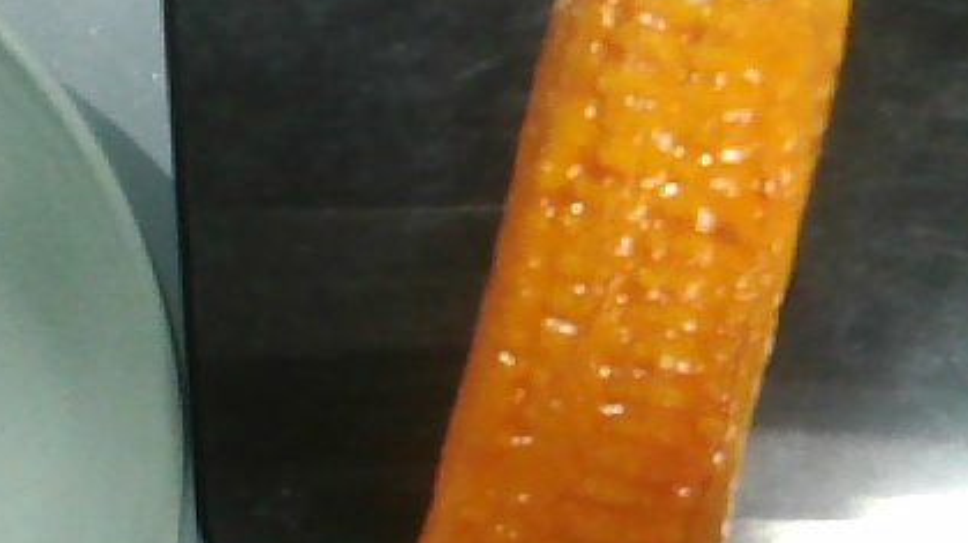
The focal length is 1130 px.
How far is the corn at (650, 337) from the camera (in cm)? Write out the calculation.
Physical size ≈ 3.4 cm
Endpoints: (483, 302), (765, 362)
Size in pixels = √((765 − 483)² + (362 − 302)²) = 288 px
Depth = focal length × physical size ÷ size in pixels = 1130 × 3.4 ÷ 288 = 13.3 cm
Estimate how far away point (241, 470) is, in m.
0.176
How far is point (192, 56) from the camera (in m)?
0.171
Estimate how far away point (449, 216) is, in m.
0.170
